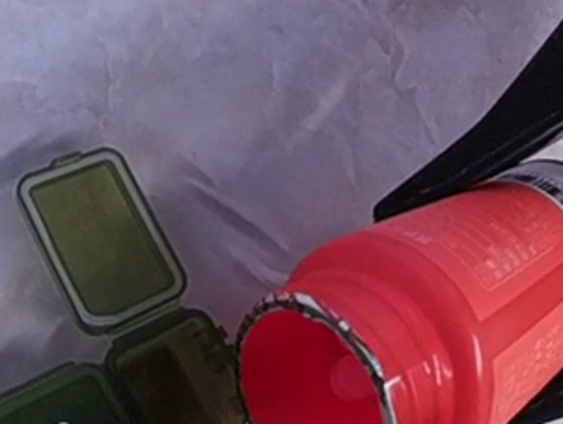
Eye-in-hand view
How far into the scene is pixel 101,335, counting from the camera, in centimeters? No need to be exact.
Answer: The camera is separated from pixel 101,335 by 14 centimeters.
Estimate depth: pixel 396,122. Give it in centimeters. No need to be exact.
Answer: Looking through the camera, pixel 396,122 is about 24 centimeters away.
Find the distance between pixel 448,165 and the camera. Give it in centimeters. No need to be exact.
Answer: In this image, the depth of pixel 448,165 is roughly 15 centimeters.
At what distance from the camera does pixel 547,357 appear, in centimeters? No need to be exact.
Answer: Pixel 547,357 appears at a camera distance of 12 centimeters.
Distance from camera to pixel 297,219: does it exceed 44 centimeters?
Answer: No.
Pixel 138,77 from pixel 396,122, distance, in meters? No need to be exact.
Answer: Measured in 3D, the distance from pixel 138,77 to pixel 396,122 is 0.10 meters.
